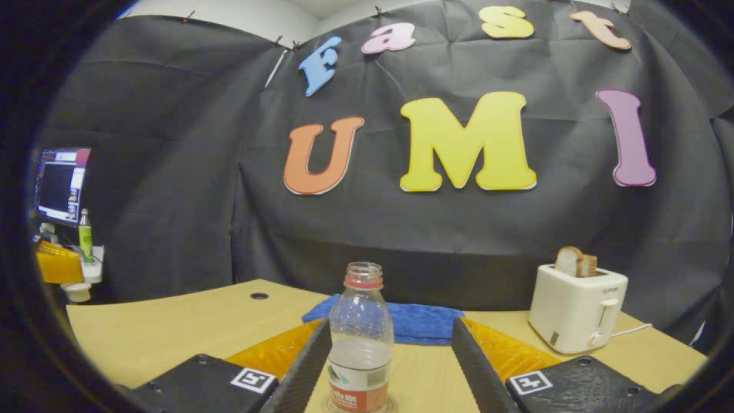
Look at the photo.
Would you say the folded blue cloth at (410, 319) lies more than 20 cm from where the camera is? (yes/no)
yes
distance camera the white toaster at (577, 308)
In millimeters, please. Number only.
250
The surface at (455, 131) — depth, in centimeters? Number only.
62.4
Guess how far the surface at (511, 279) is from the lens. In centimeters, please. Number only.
50.7
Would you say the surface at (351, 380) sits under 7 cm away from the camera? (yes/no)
no
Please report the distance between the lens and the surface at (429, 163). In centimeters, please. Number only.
65.5
